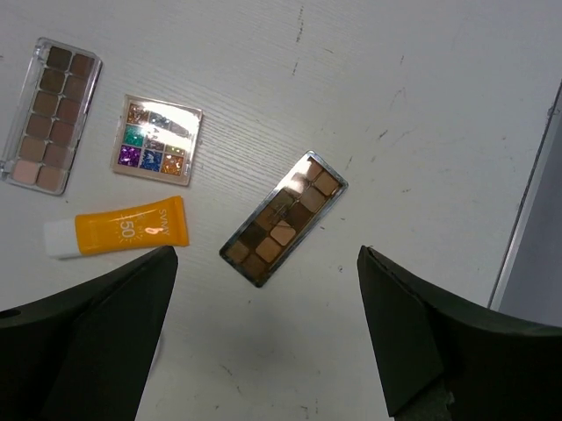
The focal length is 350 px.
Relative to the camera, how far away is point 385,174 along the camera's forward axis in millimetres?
339

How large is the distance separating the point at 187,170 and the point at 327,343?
211 mm

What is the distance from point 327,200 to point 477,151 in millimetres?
168

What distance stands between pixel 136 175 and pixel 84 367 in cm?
25.4

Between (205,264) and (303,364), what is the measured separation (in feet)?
0.441

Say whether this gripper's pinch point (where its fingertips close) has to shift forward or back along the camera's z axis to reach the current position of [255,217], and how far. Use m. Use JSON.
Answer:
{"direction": "forward", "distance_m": 0.171}

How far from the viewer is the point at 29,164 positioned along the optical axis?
30.1cm

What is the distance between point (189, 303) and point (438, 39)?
1.178 ft

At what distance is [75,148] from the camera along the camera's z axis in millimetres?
306

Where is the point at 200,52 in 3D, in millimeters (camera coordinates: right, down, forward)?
(-75, -153, 319)

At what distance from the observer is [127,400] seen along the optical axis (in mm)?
105

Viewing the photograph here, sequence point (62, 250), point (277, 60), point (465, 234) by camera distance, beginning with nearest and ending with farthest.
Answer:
point (62, 250), point (277, 60), point (465, 234)

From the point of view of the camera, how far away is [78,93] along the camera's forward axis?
1.001 ft

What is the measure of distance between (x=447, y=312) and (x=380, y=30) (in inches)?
13.30

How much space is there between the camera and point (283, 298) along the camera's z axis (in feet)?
1.074

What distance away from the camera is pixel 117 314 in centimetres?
9.7

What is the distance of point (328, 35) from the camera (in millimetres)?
333

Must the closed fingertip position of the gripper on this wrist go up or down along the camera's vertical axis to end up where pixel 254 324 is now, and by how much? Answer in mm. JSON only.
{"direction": "down", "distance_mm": 86}

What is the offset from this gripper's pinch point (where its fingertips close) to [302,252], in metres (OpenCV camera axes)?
(0.027, 0.018, 0.180)

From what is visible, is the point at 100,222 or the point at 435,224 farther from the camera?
the point at 435,224

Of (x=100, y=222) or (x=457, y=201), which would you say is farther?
(x=457, y=201)

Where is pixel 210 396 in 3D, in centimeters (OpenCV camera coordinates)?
(-6.7, 17.0, 32.0)

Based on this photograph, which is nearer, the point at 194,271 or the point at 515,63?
the point at 194,271

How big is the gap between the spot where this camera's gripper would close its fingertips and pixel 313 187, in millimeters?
185

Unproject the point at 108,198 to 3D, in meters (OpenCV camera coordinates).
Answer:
(-0.157, -0.016, 0.310)

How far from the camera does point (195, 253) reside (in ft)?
1.046

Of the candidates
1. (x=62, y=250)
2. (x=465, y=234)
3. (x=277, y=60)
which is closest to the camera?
(x=62, y=250)
